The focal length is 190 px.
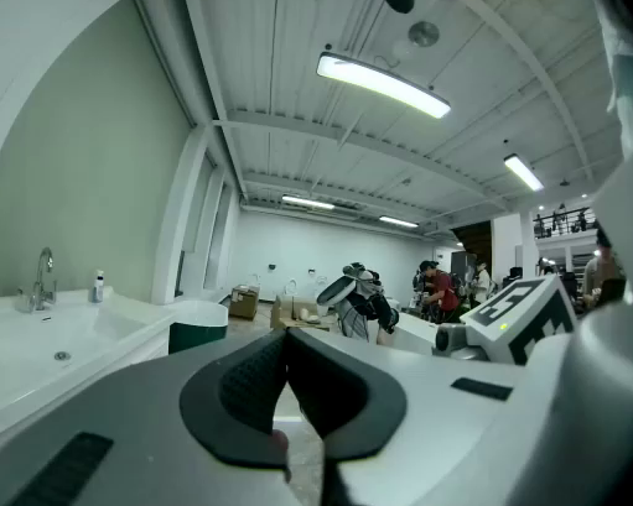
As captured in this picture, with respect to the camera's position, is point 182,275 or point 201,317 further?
point 182,275

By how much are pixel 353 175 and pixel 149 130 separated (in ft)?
9.767

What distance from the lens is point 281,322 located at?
7.059 feet

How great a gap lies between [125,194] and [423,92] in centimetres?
233.4

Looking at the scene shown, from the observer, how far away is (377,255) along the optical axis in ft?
15.830

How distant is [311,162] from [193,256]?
92.71 inches

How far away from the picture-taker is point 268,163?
2966 millimetres

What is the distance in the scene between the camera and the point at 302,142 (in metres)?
2.373

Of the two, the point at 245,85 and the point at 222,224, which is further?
the point at 222,224

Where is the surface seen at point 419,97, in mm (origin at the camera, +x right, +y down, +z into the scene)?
(864, -1198, 1143)

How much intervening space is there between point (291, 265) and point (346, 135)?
3058mm

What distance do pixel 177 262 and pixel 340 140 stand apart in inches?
90.41

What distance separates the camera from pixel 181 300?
2071mm

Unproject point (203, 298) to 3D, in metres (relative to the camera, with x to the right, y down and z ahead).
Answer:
(-1.759, 0.757, 2.592)

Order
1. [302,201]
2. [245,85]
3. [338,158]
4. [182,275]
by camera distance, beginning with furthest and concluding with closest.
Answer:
[302,201] > [338,158] > [182,275] > [245,85]

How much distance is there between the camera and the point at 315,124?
1.957 meters

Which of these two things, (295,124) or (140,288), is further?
(295,124)

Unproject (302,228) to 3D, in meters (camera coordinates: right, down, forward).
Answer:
(-0.318, -0.591, 4.408)

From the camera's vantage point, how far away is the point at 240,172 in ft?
9.842

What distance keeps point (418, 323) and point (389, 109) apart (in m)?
2.599

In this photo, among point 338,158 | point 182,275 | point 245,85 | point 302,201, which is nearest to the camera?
point 245,85

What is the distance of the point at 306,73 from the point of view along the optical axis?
129.4 cm

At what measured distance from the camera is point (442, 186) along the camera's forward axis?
3.036 metres
